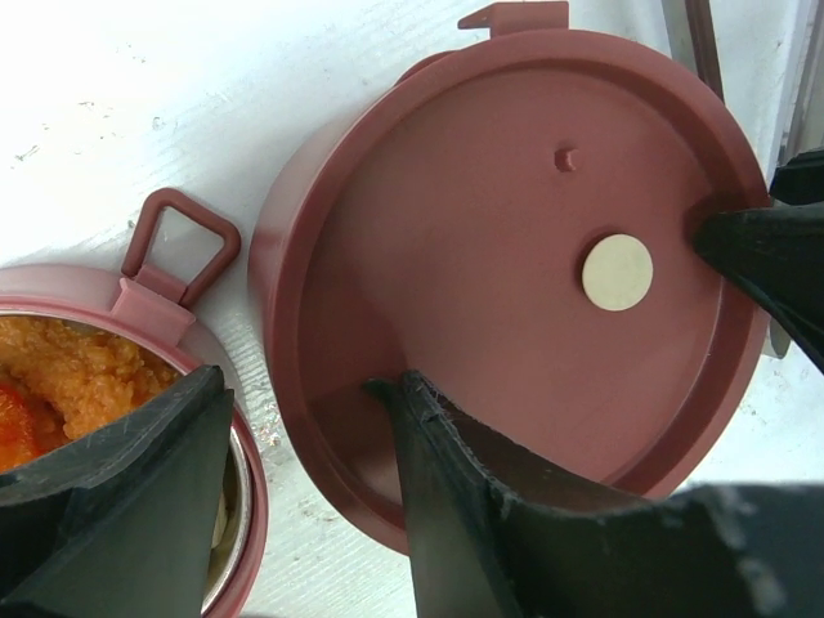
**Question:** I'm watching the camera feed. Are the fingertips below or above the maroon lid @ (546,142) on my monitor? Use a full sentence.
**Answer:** The fingertips appear below the maroon lid @ (546,142) in the 2D image.

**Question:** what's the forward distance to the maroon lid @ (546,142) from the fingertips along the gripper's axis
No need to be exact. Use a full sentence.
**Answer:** The axial distance from the jaws to the maroon lid is 0.05 meters.

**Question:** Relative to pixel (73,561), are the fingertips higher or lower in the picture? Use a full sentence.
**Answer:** In the picture, the fingertips appear higher than pixel (73,561).

